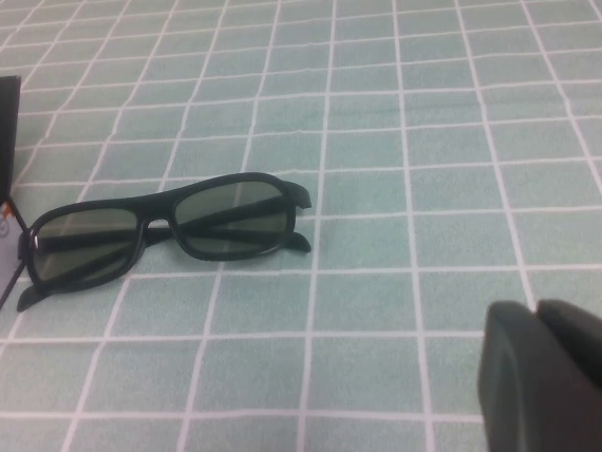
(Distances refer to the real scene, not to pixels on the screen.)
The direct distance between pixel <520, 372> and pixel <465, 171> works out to 12 in.
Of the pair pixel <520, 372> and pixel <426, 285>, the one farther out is pixel <426, 285>.
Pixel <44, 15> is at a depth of 25 in.
